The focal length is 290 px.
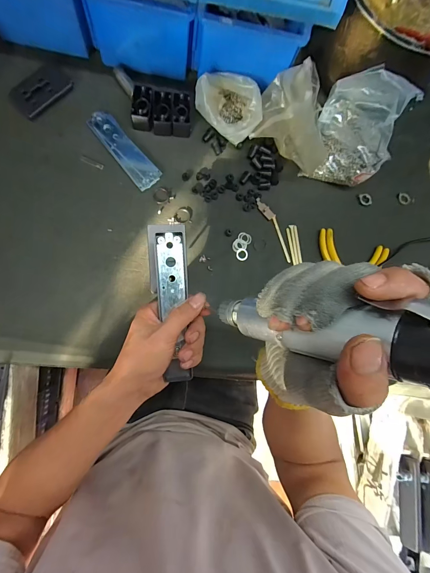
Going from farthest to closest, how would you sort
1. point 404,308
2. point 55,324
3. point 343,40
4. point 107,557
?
point 343,40 → point 55,324 → point 107,557 → point 404,308

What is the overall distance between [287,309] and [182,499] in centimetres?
26.2

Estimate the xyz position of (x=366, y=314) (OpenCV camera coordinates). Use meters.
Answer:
(0.084, 0.017, 0.164)

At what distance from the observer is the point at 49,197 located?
44.0 cm

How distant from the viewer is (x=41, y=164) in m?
0.44

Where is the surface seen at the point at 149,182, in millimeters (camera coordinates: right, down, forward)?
(-105, -163, 462)

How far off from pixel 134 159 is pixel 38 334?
30.8 centimetres

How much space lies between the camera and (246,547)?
25.3 cm

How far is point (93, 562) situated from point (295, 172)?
1.871 feet

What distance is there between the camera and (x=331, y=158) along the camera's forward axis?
486 millimetres

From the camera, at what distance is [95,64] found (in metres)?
0.48

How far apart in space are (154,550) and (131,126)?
556 millimetres

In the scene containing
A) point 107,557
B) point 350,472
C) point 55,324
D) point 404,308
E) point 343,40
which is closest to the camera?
point 404,308

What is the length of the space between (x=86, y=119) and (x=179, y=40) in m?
0.18

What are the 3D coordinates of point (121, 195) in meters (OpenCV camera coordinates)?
(-0.149, -0.142, 0.456)

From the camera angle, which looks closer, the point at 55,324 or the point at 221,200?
the point at 55,324

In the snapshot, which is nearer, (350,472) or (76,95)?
(76,95)

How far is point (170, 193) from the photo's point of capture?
468 millimetres

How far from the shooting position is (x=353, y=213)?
511 millimetres

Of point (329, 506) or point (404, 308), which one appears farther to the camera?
point (329, 506)

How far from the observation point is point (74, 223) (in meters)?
0.44

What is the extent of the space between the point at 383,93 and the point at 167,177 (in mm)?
313

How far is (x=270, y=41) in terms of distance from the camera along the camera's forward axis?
434mm
